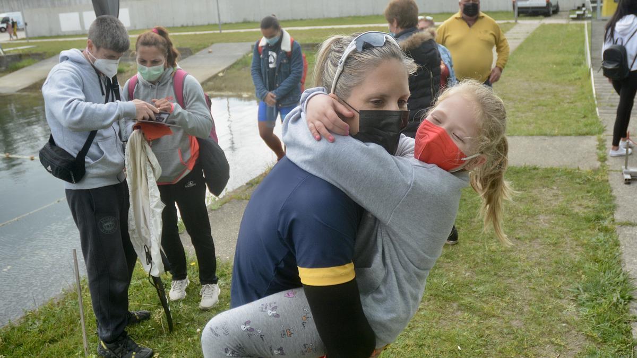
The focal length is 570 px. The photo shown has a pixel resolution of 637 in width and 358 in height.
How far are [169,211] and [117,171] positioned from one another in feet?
2.43

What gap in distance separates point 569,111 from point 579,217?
4318 millimetres

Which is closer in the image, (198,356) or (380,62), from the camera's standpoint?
(380,62)

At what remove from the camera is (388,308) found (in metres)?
1.62

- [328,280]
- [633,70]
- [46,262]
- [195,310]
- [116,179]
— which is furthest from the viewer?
[633,70]

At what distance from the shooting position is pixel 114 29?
3305 millimetres

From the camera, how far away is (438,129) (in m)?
1.71

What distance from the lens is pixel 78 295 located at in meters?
3.00

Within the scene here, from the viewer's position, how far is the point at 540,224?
502 cm

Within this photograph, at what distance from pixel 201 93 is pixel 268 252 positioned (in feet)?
8.37

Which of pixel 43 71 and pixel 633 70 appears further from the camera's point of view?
pixel 43 71

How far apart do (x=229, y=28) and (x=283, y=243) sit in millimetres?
29530

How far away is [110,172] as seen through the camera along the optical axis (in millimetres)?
3277

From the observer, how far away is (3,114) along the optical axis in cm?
1166

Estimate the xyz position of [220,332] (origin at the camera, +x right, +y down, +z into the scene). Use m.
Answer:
(-0.28, 0.44, 1.62)

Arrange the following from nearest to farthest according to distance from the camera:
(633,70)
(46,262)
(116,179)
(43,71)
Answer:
(116,179)
(46,262)
(633,70)
(43,71)

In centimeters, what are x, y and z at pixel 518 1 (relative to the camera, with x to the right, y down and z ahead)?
(935, -832, 2662)

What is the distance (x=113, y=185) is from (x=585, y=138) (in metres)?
6.13

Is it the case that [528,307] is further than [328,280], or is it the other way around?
[528,307]

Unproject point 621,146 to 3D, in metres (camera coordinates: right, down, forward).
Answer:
(3.48, -0.37, 6.53)

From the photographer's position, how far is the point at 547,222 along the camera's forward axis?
16.5ft

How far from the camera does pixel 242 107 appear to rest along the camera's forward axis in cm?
1097

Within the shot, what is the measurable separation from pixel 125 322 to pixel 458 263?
8.09 feet
